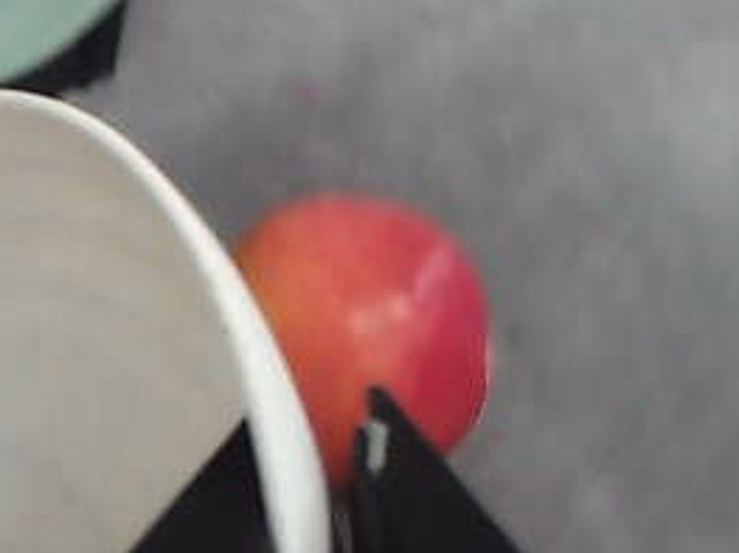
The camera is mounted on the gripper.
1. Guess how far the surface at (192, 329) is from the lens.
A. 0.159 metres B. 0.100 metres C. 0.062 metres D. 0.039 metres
A.
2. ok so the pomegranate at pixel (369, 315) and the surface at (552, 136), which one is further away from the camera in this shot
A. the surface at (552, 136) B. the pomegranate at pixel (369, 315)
A.
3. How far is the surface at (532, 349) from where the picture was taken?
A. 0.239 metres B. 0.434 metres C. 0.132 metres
B.
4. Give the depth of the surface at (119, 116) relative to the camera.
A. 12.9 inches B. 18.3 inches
B.
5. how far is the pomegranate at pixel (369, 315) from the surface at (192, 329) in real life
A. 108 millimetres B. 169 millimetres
B.
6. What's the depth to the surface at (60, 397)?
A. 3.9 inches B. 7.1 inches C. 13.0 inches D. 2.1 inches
B.
